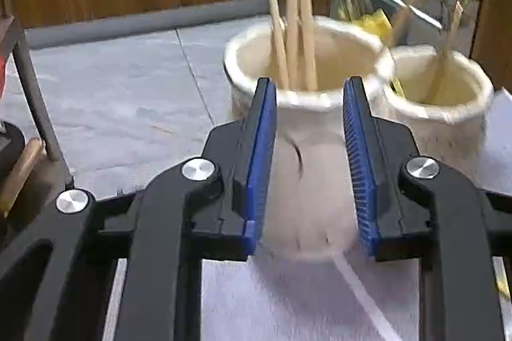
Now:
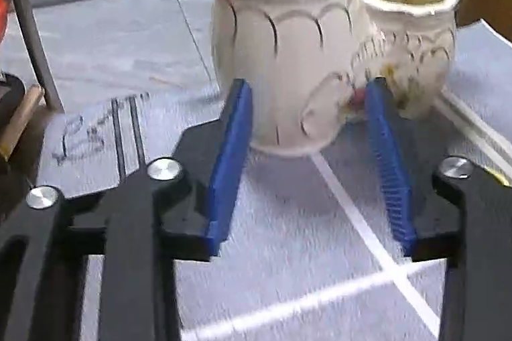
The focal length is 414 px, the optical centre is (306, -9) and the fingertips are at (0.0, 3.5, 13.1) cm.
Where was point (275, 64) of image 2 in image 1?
[300, 185]
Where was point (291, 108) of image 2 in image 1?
[315, 223]
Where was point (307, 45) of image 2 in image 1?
[335, 169]
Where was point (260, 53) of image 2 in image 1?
[283, 170]
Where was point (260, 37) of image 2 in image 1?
[283, 155]
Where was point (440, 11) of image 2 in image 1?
[475, 114]
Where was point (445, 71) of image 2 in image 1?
[475, 168]
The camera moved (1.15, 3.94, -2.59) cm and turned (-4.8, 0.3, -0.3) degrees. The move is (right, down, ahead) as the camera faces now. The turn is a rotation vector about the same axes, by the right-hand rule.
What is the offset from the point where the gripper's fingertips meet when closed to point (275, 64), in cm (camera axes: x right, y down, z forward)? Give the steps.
Match in image 1: (300, 185)
Lens distortion: too large to triangulate
Depth: about 21.4 cm
Right of the camera = (x - centre x) * depth / focal length = (275 - 306) * 21.4 / 414 = -1.6 cm
Down from the camera = (y - centre y) * depth / focal length = (64 - (-9)) * 21.4 / 414 = 3.8 cm
From the fingertips = (right, down, depth) - fingertips = (-1.6, 3.8, 21.4) - (0.0, 3.5, 13.1) = (-1.6, 0.3, 8.3) cm
Would closing now pinch that exact spot? no
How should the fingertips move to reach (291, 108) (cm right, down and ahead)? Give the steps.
Match in image 1: (315, 223)
Lens distortion: too large to triangulate
Depth: about 22.6 cm
Right of the camera: about -0.8 cm
Down from the camera: about 6.6 cm
From the fingertips = (right, down, depth) - fingertips = (-0.8, 6.6, 22.6) - (0.0, 3.5, 13.1) = (-0.8, 3.1, 9.5) cm
Would closing now pinch that exact spot? no
